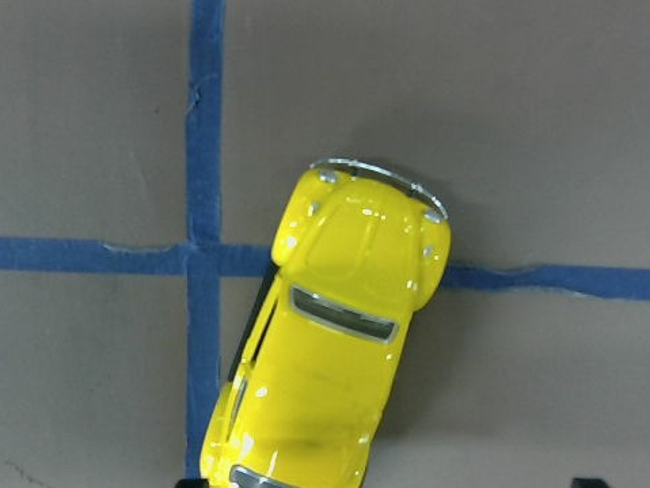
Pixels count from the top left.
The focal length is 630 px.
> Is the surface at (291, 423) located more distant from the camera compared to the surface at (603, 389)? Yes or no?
no
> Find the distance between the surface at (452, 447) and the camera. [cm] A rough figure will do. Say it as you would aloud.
twenty centimetres
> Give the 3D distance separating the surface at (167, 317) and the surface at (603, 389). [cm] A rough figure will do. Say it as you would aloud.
fourteen centimetres
